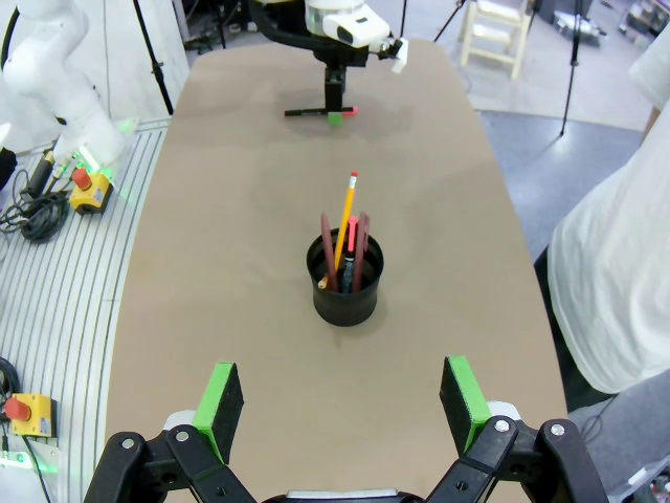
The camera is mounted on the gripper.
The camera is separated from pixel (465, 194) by 57.1 cm.
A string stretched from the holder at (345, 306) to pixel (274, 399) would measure 14.1 cm.
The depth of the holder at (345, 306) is 42.2 cm.
